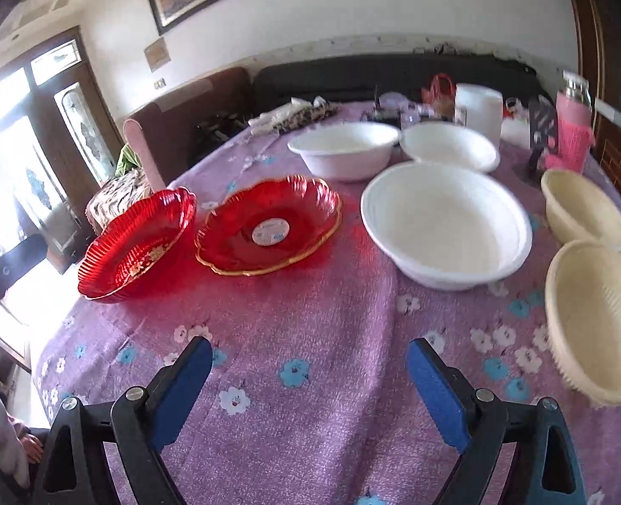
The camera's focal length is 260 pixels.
lens-to-floral table at column 313, row 313 distance (meters):
0.208
depth at pixel column 210, row 461 (meters):
0.131
pixel column 501, row 151 depth value (meters):
0.341
pixel column 343, row 391 compared to pixel column 109, row 328, nearer:
pixel column 343, row 391
pixel column 145, row 438 z-depth (meters):
0.045
